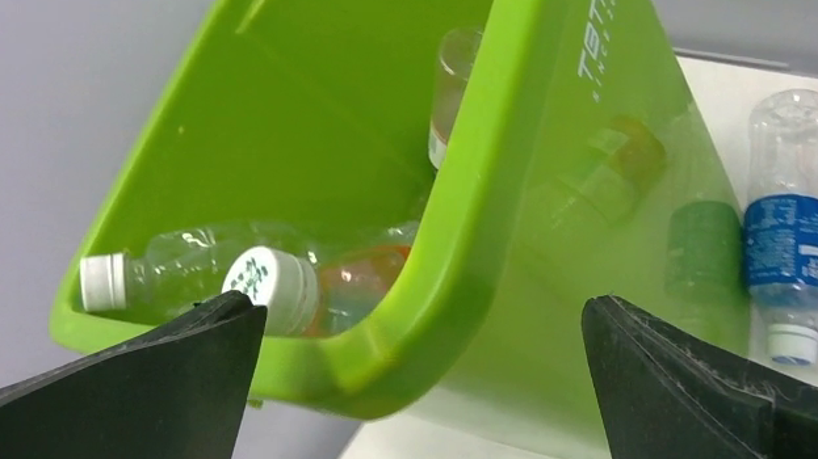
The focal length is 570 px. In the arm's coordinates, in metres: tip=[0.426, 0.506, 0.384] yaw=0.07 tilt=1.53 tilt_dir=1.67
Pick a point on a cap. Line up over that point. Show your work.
Cap: at (271, 274)
Spot straight below the gripper: (420, 301)
Error right in the picture: about -0.054 m
Error up in the picture: about 0.025 m
Picture right, in the arm's axes = (cos(yaw), sin(yaw)) = (cos(0.07), sin(0.07)) = (0.998, 0.070)
Picture up, in the arm's axes = (-sin(yaw), cos(yaw)) = (-0.070, 0.998)
Move = error right * picture right + error up * picture up = -0.054 * (0.998, 0.070) + 0.025 * (-0.070, 0.998) = (-0.056, 0.021) m
New position = tip + move = (0.426, 0.506) + (-0.056, 0.021) = (0.370, 0.527) m
Distance to move = sqrt((-0.056)^2 + 0.021^2) = 0.060 m
Lined up to begin with (within 0.02 m)? 0.060 >= 0.02, so no
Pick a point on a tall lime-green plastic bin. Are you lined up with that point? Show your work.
Tall lime-green plastic bin: at (581, 209)
Spot straight below the gripper: (420, 301)
Error right in the picture: about 0.025 m
Error up in the picture: about 0.057 m
Picture right, in the arm's axes = (cos(yaw), sin(yaw)) = (cos(0.07), sin(0.07)) = (0.998, 0.070)
Picture up, in the arm's axes = (-sin(yaw), cos(yaw)) = (-0.070, 0.998)
Move = error right * picture right + error up * picture up = 0.025 * (0.998, 0.070) + 0.057 * (-0.070, 0.998) = (0.021, 0.059) m
New position = tip + move = (0.426, 0.506) + (0.021, 0.059) = (0.447, 0.565) m
Distance to move = sqrt(0.021^2 + 0.059^2) = 0.063 m
Lined up (within 0.02 m)? 0.063 >= 0.02, so no
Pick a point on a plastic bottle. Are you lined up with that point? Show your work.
Plastic bottle: at (797, 232)
Spot straight below the gripper: (420, 301)
Error right in the picture: about 0.088 m
Error up in the picture: about 0.161 m
Picture right, in the arm's axes = (cos(yaw), sin(yaw)) = (cos(0.07), sin(0.07)) = (0.998, 0.070)
Picture up, in the arm's axes = (-sin(yaw), cos(yaw)) = (-0.070, 0.998)
Move = error right * picture right + error up * picture up = 0.088 * (0.998, 0.070) + 0.161 * (-0.070, 0.998) = (0.077, 0.167) m
New position = tip + move = (0.426, 0.506) + (0.077, 0.167) = (0.503, 0.673) m
Distance to move = sqrt(0.077^2 + 0.167^2) = 0.184 m
Lined up (within 0.02 m)? 0.184 >= 0.02, so no
